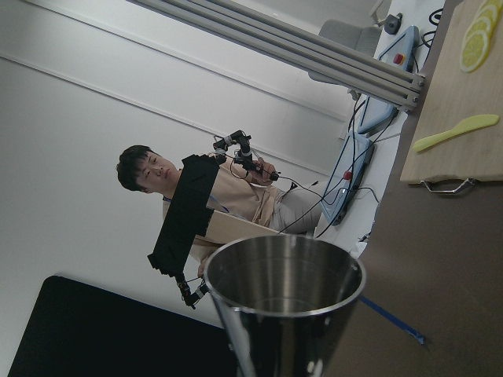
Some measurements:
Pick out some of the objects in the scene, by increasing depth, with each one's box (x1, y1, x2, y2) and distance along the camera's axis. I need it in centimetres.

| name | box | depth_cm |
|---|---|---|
| yellow plastic knife | [412, 114, 500, 152] | 48.0 |
| lemon slice | [463, 16, 493, 46] | 52.1 |
| lemon slice | [460, 30, 490, 73] | 52.4 |
| wooden cutting board | [401, 0, 503, 183] | 55.3 |
| aluminum profile beam | [128, 0, 424, 111] | 66.5 |

